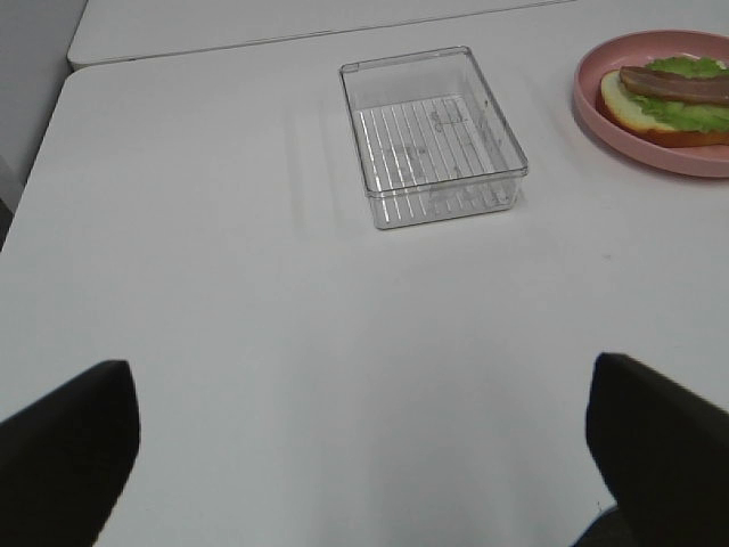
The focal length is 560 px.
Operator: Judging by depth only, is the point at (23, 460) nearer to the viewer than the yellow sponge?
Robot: no yellow sponge in view
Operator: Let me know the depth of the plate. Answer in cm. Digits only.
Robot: 48.4
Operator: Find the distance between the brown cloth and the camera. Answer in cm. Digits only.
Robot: no brown cloth in this image
